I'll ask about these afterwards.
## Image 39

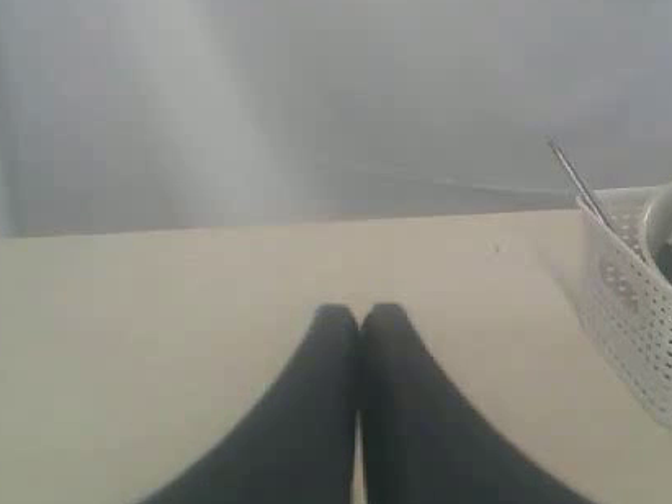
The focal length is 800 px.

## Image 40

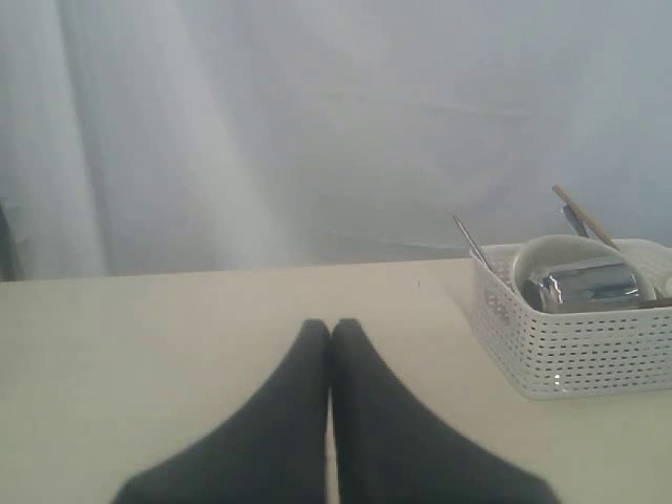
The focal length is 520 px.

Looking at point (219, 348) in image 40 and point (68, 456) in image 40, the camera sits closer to point (68, 456) in image 40.
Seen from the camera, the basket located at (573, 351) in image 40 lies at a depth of 43.4 centimeters.
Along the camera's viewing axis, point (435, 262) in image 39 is 66.1 centimeters out.
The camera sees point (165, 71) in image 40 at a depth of 69.9 centimeters.
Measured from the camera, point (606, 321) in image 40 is 42.1 centimeters away.
